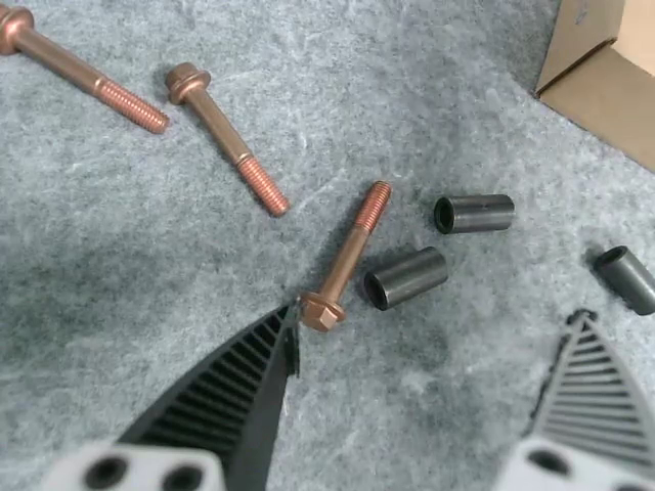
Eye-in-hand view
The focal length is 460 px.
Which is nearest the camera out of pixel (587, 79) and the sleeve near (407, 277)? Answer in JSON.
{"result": "sleeve near (407, 277)"}
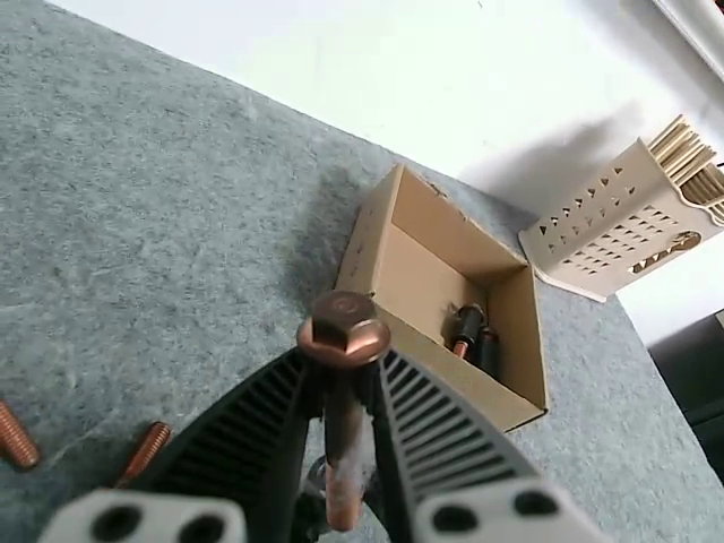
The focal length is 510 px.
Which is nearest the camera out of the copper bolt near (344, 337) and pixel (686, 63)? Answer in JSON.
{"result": "copper bolt near (344, 337)"}
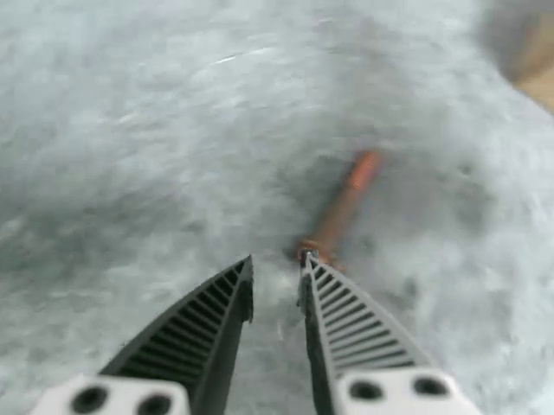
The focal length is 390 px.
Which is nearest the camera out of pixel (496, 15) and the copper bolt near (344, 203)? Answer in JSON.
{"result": "copper bolt near (344, 203)"}
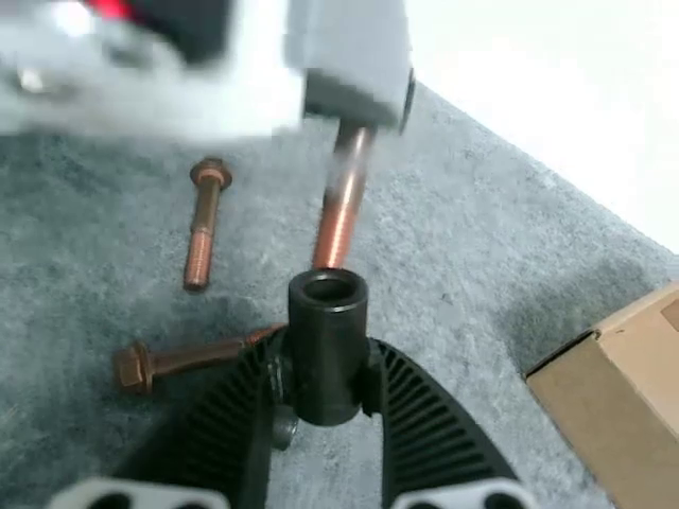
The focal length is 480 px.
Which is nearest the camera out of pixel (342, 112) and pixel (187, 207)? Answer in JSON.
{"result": "pixel (342, 112)"}
